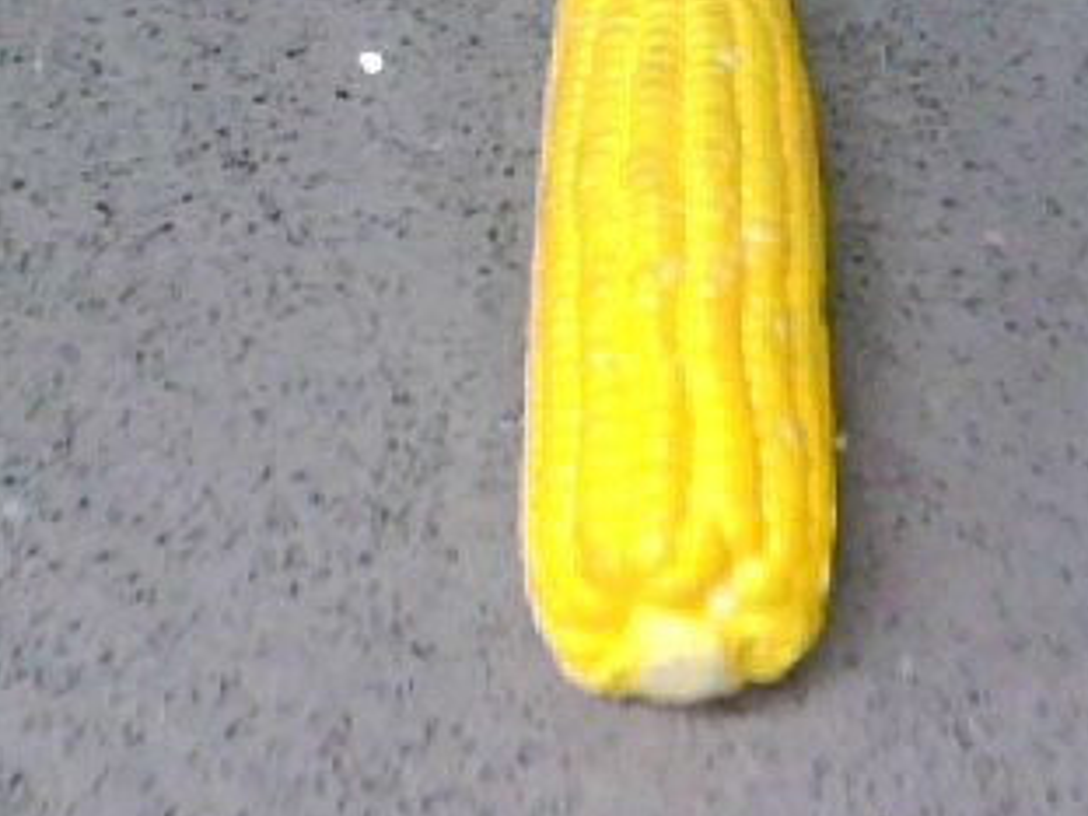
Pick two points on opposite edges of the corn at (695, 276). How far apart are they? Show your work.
Actual size ≈ 4.5 cm
Endpoints: (533, 276), (823, 276)
Size in pixels = 823 - 533 = 290 px
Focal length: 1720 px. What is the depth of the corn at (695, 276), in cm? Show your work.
Distance from the camera = focal length * actual size / size in pixels = 1720 * 4.5 / 290 = 26.7 cm
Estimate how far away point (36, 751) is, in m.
0.27
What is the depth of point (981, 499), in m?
0.30
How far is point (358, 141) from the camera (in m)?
0.32
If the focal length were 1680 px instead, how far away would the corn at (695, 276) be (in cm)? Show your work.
Distance from the camera = focal length * actual size / size in pixels = 1680 * 4.5 / 290 = 26.1 cm
